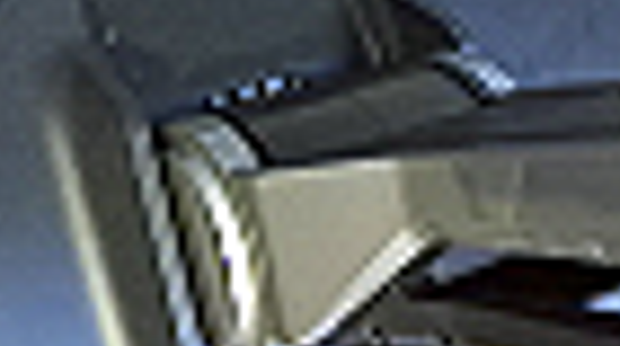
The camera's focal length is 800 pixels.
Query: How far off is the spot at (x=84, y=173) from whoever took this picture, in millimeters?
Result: 388 mm.
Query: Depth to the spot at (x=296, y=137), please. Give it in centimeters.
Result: 36.8 cm.
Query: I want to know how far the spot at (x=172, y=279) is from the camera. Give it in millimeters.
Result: 379 mm.
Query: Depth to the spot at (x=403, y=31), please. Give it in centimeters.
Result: 51.0 cm.
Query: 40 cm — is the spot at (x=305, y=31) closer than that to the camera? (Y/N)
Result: N.
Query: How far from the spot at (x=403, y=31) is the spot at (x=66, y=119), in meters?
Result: 0.224 m.
